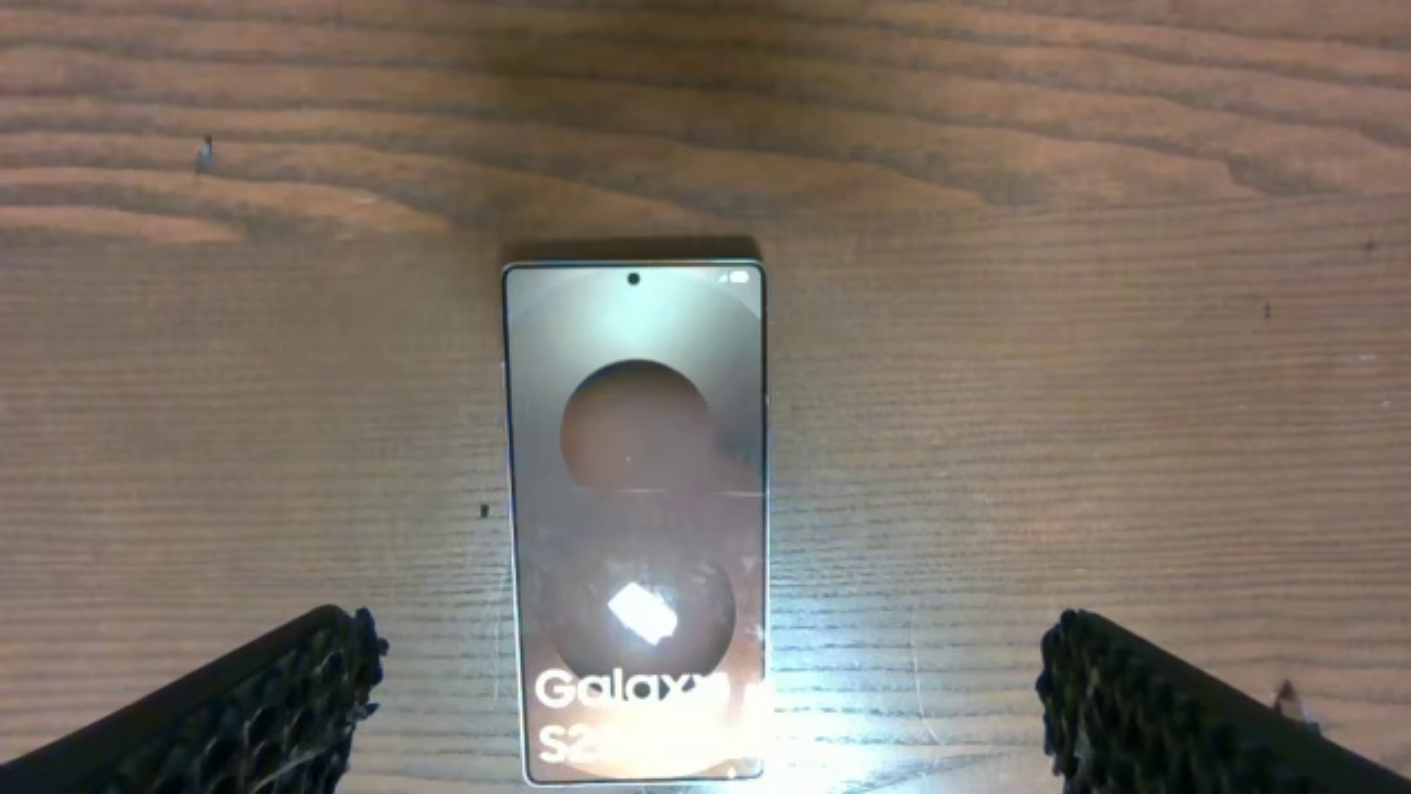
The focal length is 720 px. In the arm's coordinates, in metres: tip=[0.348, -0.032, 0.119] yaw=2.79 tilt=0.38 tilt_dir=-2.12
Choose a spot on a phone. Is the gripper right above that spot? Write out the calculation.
Phone: at (633, 334)
Spot straight below the gripper: (677, 476)
Error right in the image ≈ -0.012 m
Error up in the image ≈ 0.042 m
Image right, in the arm's axes = (cos(yaw), sin(yaw)) = (cos(2.79), sin(2.79)) = (-0.939, 0.344)
Image up, in the arm's axes = (-sin(yaw), cos(yaw)) = (-0.344, -0.939)
Move = error right × image right + error up × image up = -0.012 × (-0.939, 0.344) + 0.042 × (-0.344, -0.939) = (-0.003, -0.044) m
New position = tip + move = (0.348, -0.032) + (-0.003, -0.044) = (0.345, -0.076) m
Distance to move = √((-0.003)² + (-0.044)²) = 0.044 m
Lined up (within 0.02 m)? 0.044 ≥ 0.02, so no
